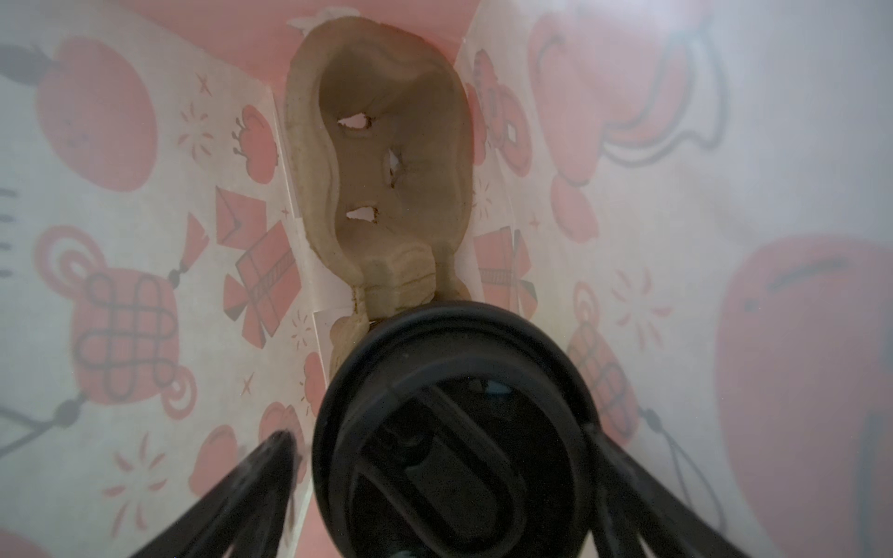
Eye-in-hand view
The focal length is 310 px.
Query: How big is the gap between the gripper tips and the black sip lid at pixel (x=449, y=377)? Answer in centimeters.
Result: About 2.5 cm
